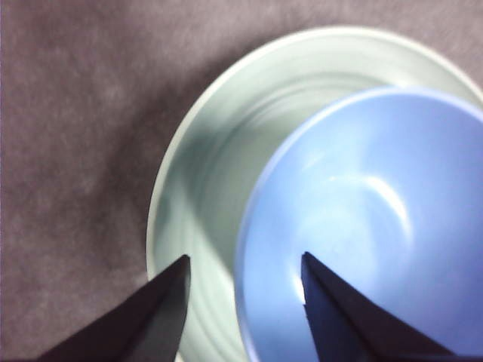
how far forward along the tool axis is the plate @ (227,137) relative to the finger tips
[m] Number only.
0.055
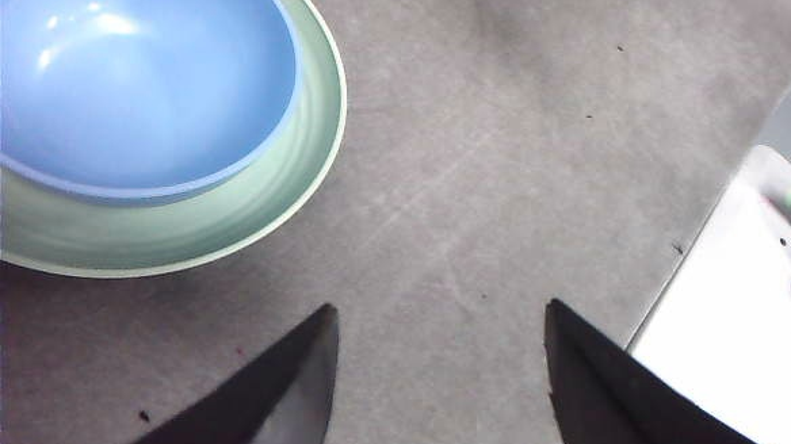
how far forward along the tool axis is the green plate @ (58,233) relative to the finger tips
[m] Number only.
0.105
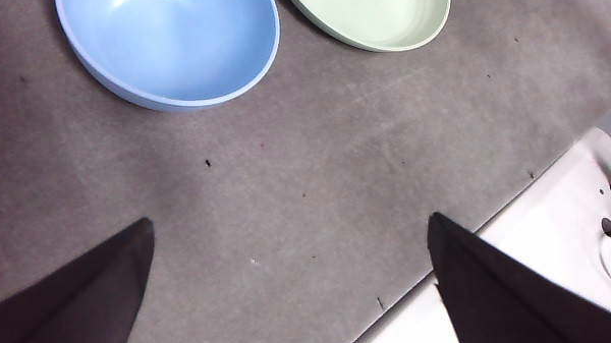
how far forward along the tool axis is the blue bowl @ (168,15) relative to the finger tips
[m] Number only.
0.235
